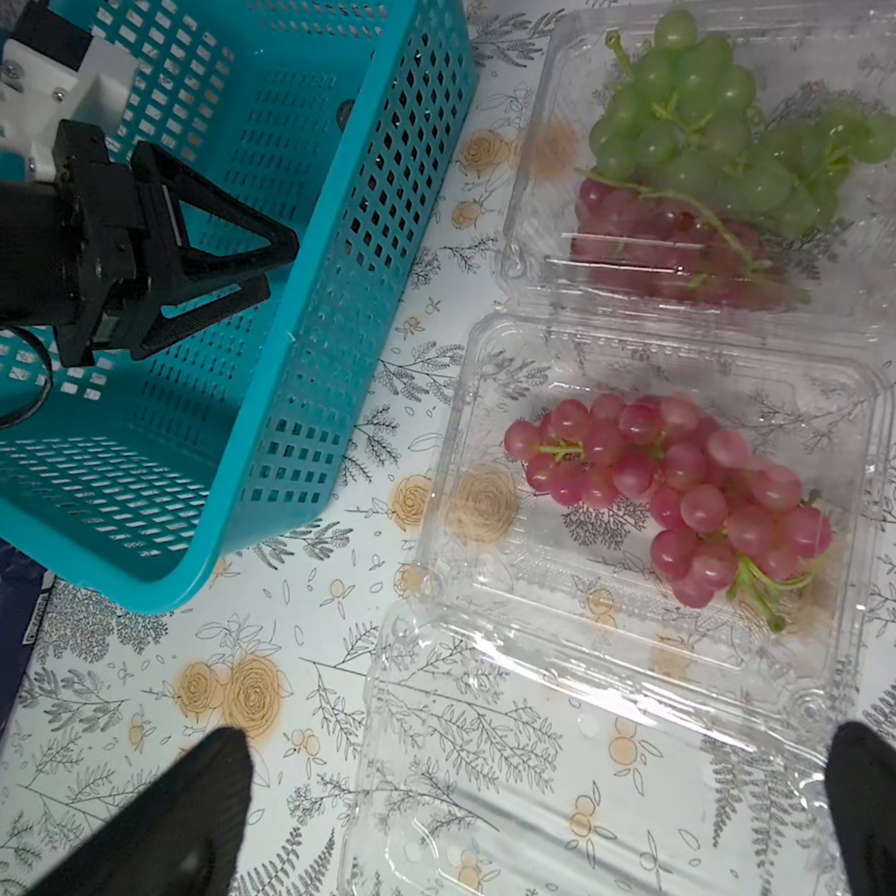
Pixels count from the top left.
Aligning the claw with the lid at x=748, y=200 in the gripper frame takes 4 in to the right and 2 in up.
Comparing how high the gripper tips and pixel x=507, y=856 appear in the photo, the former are higher.
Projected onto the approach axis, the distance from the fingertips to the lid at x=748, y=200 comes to 8 in.
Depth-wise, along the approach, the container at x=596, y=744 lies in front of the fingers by 5 in.
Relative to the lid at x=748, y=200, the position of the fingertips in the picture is lower.
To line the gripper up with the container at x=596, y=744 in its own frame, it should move 1 in to the right and 6 in down.
